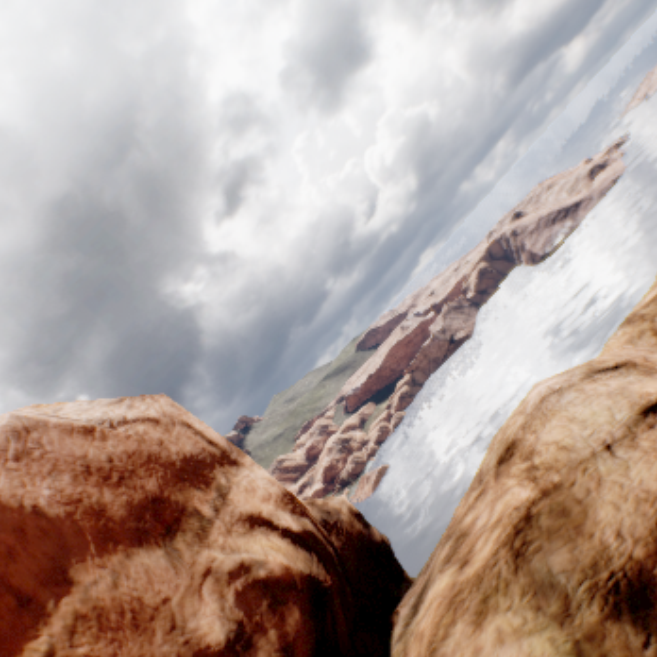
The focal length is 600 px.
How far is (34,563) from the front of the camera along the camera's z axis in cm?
330

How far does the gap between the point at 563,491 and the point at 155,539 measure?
2.61m

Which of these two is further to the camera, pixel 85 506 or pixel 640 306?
pixel 640 306

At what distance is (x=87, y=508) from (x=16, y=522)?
0.42 metres

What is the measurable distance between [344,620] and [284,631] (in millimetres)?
601

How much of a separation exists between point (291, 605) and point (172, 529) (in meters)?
0.93

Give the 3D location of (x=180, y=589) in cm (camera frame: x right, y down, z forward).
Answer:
(-87, 156, 343)

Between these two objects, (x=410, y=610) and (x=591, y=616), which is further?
(x=410, y=610)

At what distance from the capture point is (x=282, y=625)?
3365 mm

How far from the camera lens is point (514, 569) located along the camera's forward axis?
3.57 meters

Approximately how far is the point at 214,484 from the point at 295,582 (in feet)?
3.83

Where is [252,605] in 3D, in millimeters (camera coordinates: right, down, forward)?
(-454, 1654, 3432)

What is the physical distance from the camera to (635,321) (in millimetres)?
6687

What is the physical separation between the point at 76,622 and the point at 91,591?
19cm

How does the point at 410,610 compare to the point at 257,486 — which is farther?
the point at 257,486

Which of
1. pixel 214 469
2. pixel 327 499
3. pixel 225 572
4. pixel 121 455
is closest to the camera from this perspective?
pixel 225 572

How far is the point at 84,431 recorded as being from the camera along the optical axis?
434 centimetres

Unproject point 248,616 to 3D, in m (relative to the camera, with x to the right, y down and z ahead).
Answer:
(-0.47, 1.69, 3.36)

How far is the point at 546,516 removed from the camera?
12.1ft

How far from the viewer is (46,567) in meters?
3.31

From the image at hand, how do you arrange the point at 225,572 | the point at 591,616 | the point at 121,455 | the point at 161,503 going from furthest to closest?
1. the point at 121,455
2. the point at 161,503
3. the point at 225,572
4. the point at 591,616

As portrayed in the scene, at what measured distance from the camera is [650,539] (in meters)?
2.95

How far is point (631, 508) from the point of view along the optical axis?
10.5 ft
